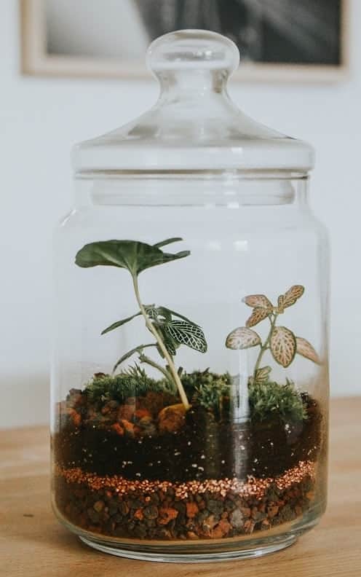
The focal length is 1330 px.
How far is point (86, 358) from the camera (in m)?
0.546
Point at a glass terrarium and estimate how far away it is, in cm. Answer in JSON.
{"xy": [190, 329], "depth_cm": 52.0}
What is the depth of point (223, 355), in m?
0.530
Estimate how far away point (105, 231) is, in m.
0.540
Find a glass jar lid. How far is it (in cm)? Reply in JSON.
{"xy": [193, 119], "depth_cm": 54.0}
